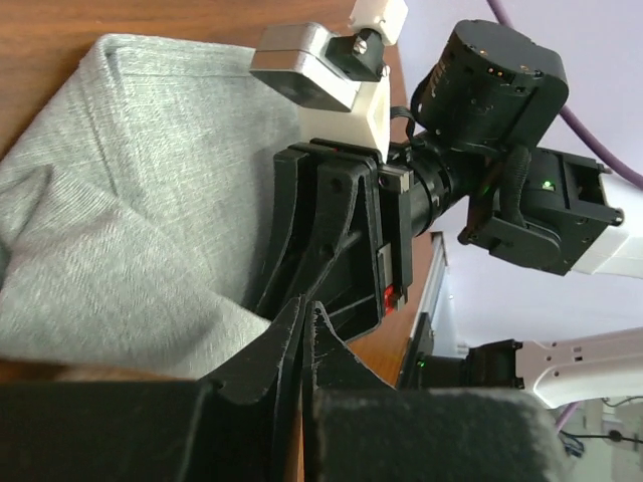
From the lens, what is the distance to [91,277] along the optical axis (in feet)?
0.419

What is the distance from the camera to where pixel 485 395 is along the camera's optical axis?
1.32 inches

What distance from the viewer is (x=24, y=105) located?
5.12 inches

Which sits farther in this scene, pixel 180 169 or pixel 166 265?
pixel 180 169

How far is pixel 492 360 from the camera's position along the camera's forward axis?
0.469 meters

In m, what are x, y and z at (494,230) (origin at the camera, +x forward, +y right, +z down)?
(0.243, 0.104, -0.009)

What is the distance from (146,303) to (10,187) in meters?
0.056

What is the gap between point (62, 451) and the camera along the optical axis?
0.030 meters

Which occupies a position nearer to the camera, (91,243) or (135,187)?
(91,243)

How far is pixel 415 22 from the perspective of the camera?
568mm

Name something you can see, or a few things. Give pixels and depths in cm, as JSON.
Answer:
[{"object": "napkin", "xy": [121, 231], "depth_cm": 13.7}]

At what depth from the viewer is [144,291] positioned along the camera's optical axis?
143 mm

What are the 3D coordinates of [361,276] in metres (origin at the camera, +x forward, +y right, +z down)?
(0.214, 0.018, 0.018)

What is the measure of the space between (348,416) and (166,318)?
13.5cm

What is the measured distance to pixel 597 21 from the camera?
0.492m

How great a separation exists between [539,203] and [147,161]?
21.9 centimetres

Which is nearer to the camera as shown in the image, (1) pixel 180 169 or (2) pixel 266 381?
(2) pixel 266 381

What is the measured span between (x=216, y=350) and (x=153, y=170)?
0.277 feet
